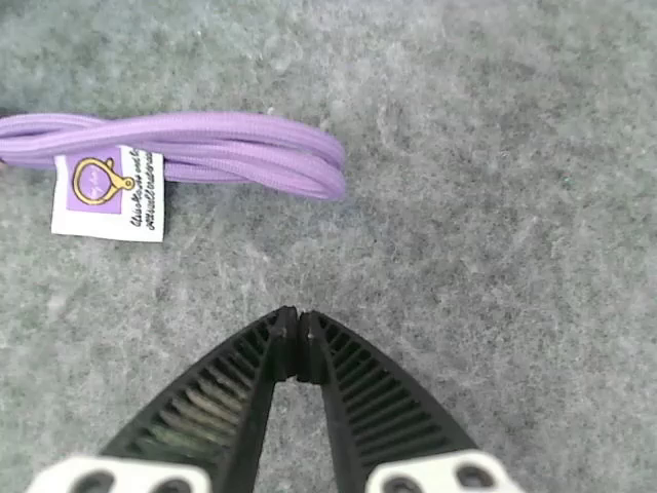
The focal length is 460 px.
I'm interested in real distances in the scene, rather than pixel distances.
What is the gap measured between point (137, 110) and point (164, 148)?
0.080ft

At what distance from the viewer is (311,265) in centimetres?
13.6

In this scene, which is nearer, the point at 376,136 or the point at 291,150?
the point at 291,150

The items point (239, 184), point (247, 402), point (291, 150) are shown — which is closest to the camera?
point (247, 402)

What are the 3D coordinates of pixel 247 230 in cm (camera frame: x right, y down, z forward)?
(-2.7, -0.5, 13.5)

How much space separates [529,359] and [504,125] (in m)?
0.072

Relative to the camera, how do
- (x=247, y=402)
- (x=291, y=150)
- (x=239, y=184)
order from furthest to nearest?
(x=239, y=184) → (x=291, y=150) → (x=247, y=402)

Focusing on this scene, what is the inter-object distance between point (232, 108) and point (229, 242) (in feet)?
0.132

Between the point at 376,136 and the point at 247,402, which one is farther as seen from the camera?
the point at 376,136

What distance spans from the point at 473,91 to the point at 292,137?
66mm

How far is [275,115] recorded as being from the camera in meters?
0.139

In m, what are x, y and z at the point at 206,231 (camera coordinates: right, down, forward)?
(-0.038, -0.004, 0.134)

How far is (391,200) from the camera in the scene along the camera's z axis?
140 millimetres

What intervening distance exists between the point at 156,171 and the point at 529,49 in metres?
0.120

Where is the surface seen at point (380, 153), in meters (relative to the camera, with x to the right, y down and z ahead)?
(0.013, -0.028, 0.141)

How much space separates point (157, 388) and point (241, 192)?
0.060 metres

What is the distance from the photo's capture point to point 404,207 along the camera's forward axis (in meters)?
0.140

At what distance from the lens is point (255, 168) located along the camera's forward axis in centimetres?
11.7

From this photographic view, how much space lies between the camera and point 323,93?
0.141 meters

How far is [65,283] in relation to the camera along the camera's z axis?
12.9cm

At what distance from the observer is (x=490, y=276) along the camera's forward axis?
14.0 centimetres

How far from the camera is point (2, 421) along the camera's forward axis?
0.125 meters
